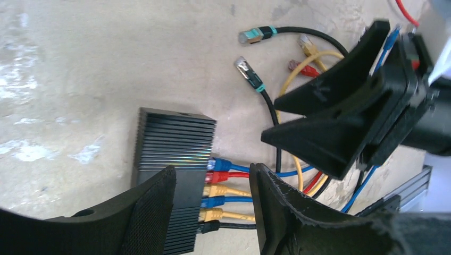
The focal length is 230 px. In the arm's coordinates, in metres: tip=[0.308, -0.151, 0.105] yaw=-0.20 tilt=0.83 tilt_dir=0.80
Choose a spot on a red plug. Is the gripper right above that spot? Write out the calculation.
Red plug: pixel (215, 177)
Spot straight below the gripper: (181, 145)
Error right in the image ≈ 0.040 m
Error up in the image ≈ -0.043 m
Image right, in the arm's axes = (cos(yaw), sin(yaw)) = (cos(-0.20), sin(-0.20)) = (0.980, -0.199)
Image up, in the arm's axes = (-sin(yaw), cos(yaw)) = (0.199, 0.980)
Move = error right × image right + error up × image up = 0.040 × (0.980, -0.199) + (-0.043) × (0.199, 0.980) = (0.031, -0.050) m
New position = tip + move = (0.308, -0.151) + (0.031, -0.050) = (0.339, -0.201) m
Distance to move = √(0.031² + (-0.050)²) = 0.059 m
Lined up (within 0.02 m)? 0.059 ≥ 0.02, so no
